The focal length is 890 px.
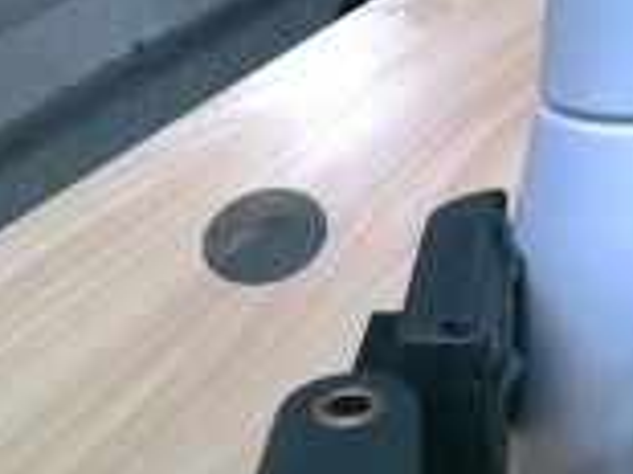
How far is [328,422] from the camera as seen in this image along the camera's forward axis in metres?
0.07

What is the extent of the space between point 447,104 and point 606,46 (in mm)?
322

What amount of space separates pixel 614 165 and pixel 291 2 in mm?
1458

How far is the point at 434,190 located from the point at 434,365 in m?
0.29

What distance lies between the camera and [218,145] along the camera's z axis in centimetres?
40.6

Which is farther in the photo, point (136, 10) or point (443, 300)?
point (136, 10)

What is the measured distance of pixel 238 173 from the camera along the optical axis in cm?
39.3

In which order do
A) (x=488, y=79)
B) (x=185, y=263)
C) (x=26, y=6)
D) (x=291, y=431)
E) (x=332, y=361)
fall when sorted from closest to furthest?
(x=291, y=431), (x=332, y=361), (x=185, y=263), (x=488, y=79), (x=26, y=6)

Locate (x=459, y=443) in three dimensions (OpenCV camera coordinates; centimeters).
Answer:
(1.2, 1.8, 7.7)

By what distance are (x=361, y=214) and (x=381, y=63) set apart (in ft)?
0.31

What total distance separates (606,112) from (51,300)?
313 millimetres

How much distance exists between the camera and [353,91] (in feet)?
1.36

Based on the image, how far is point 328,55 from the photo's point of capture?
0.43 metres

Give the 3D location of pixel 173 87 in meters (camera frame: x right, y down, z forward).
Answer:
(-0.204, -0.223, 1.396)

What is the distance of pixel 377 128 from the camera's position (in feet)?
1.30

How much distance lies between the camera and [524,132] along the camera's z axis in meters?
0.38

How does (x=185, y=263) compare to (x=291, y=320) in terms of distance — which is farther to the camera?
(x=185, y=263)

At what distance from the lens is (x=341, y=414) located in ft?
0.24

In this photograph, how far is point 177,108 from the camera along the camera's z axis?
1.36 metres

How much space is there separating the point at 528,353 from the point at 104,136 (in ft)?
4.27

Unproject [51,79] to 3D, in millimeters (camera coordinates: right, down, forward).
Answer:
(-387, -238, 1451)

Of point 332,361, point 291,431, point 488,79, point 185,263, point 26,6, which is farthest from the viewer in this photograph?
point 26,6

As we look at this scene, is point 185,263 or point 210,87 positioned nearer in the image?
point 185,263
